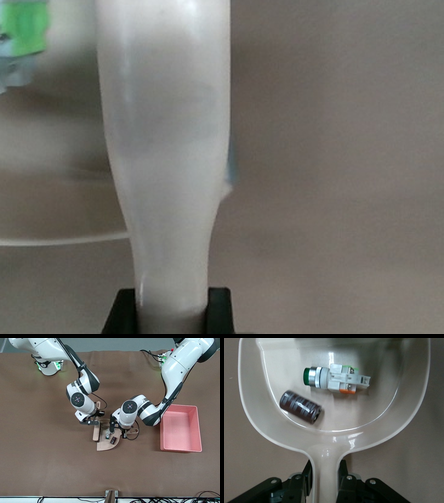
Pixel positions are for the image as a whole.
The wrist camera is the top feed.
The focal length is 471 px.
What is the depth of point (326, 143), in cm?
20.4
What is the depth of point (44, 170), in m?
0.211
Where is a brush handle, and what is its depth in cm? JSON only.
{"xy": [165, 92], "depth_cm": 12.2}
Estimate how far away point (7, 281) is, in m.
0.249
